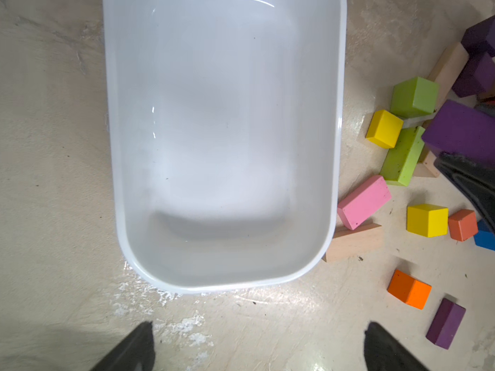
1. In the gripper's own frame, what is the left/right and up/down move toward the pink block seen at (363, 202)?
11.2 cm right / 3.1 cm down
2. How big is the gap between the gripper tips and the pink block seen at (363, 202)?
20.3 cm
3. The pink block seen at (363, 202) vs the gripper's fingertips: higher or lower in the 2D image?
higher
